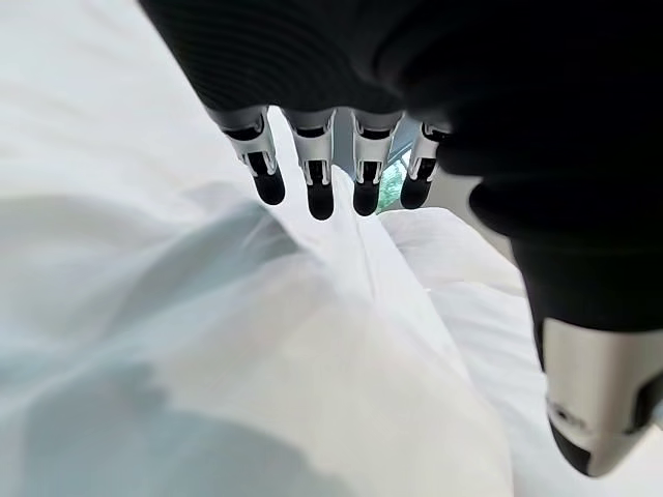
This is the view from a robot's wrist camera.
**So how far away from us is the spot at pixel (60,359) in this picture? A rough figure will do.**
~12 centimetres

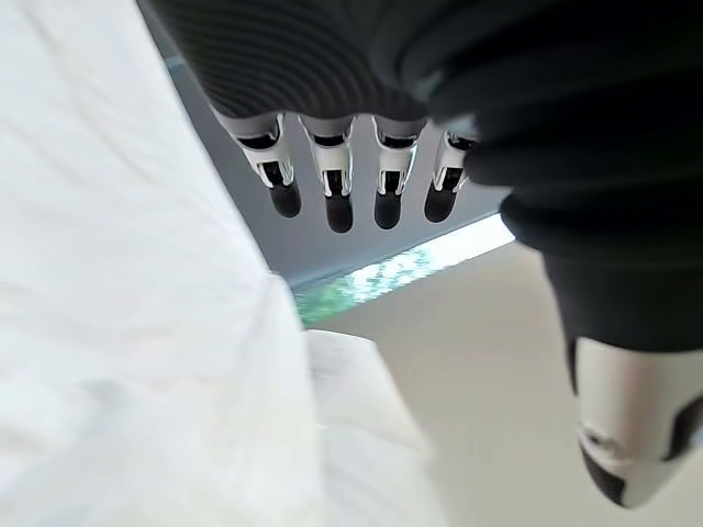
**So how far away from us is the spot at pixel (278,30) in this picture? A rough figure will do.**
~6 centimetres

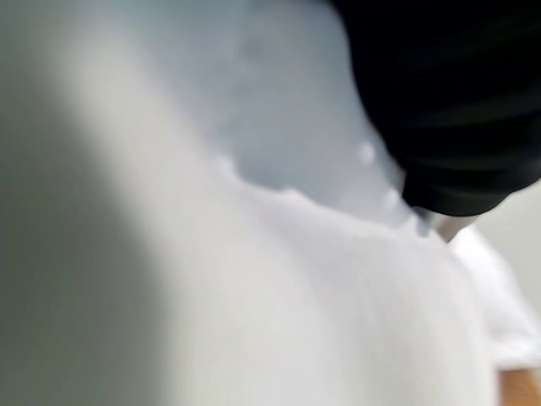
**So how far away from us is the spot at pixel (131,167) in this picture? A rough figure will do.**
~11 centimetres

